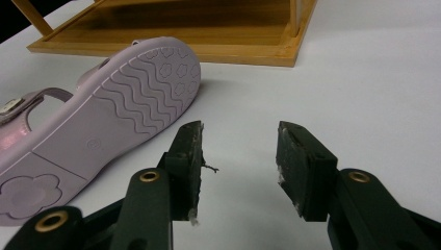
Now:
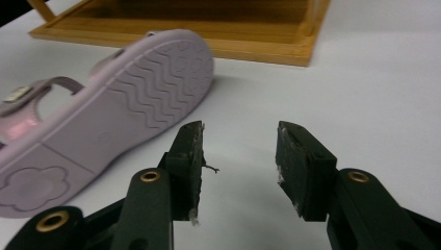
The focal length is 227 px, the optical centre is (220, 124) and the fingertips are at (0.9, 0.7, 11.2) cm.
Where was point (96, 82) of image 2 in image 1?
[82, 91]
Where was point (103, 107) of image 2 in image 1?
[90, 115]
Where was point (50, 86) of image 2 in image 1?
[42, 98]
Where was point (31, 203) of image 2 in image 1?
[25, 211]
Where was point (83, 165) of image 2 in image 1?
[75, 172]
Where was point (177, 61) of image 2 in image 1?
[162, 68]
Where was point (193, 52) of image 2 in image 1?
[178, 58]
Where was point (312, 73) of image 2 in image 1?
[298, 73]
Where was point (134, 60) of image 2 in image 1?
[119, 69]
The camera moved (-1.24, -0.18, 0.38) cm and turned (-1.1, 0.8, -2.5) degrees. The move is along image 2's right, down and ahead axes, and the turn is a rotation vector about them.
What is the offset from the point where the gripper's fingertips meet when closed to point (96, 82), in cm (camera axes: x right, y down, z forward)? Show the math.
In image 1: (82, 91)
Lens distortion: small
With the camera's turn undone = (82, 91) rotated by (1.1, -0.8, 2.5) degrees = (79, 80)
Shift in x = 79 - 96 = -17 px
Pixels from centre = 79 - 220 = -141 px
Depth = (focal length * move right - pixels from centre * move ahead) / shift = (227 * (-1.24) - (-141) * 0.38) / (-17) = (-281.48 - (-53.58)) / (-17) = -227.9 / (-17) = 13.4 cm
Right of the camera = (x - centre x) * depth / focal length = (96 - 220) * 13.4 / 227 = -7.3 cm
Down from the camera = (y - centre y) * depth / focal length = (82 - 124) * 13.4 / 227 = -2.5 cm
Offset = (right, down, depth) - fingertips = (-7.3, -2.5, 13.4) - (0.9, 0.7, 11.2) = (-8.2, -3.2, 2.2) cm
If I closed now, would that point be between the fingertips? no
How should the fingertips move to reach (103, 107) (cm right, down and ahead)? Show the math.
In image 1: (90, 115)
Lens distortion: small
With the camera's turn undone = (90, 115) rotated by (1.1, -0.8, 2.5) degrees = (86, 105)
Shift in x = 86 - 103 = -17 px
Pixels from centre = 86 - 220 = -134 px
Depth = (focal length * move right - pixels from centre * move ahead) / shift = (227 * (-1.24) - (-134) * 0.38) / (-17) = (-281.48 - (-50.92)) / (-17) = -230.56 / (-17) = 13.6 cm
Right of the camera = (x - centre x) * depth / focal length = (103 - 220) * 13.6 / 227 = -7.0 cm
Down from the camera = (y - centre y) * depth / focal length = (107 - 124) * 13.6 / 227 = -1.0 cm
Offset = (right, down, depth) - fingertips = (-7.0, -1.0, 13.6) - (0.9, 0.7, 11.2) = (-7.9, -1.7, 2.4) cm
If I closed now, would that point be between the fingertips? no
